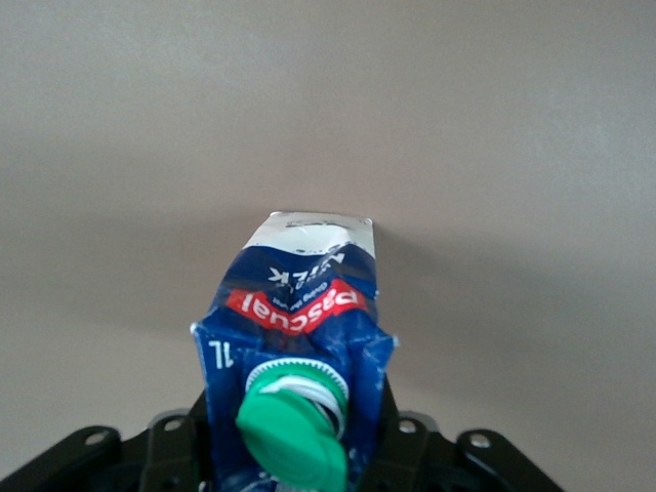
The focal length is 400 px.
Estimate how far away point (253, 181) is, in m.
0.29
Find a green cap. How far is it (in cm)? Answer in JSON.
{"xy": [288, 435], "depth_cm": 10.3}
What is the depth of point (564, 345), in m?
0.31
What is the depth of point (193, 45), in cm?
26.6
